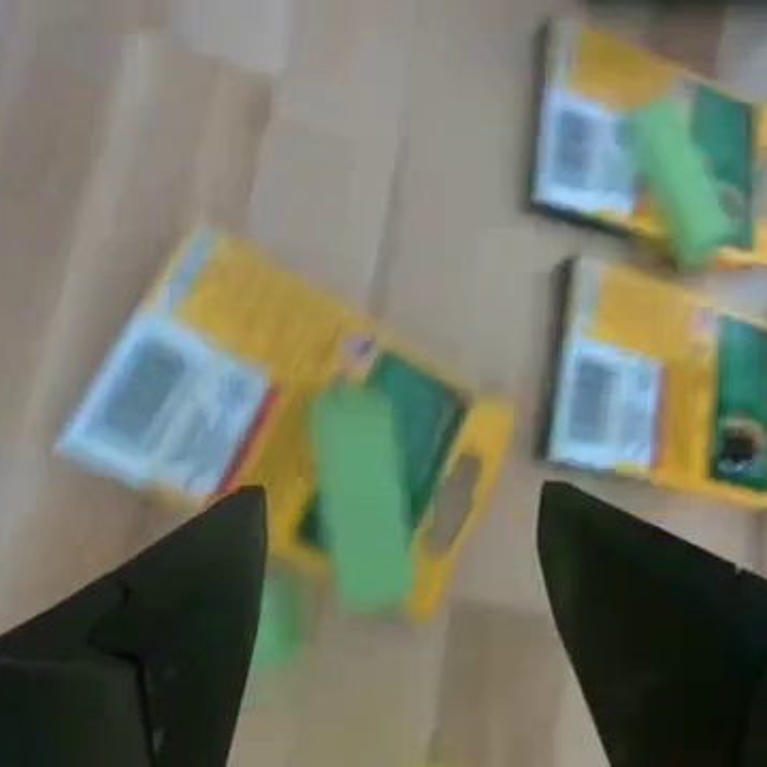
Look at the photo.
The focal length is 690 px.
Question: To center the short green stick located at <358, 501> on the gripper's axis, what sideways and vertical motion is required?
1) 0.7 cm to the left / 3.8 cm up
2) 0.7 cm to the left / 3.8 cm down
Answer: 2

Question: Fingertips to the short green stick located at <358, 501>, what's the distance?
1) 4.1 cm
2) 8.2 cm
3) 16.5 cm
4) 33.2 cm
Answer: 2

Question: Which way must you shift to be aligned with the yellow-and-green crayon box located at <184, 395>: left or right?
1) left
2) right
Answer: 1

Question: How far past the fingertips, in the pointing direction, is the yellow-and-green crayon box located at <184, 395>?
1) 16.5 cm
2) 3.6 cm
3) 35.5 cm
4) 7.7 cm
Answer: 4

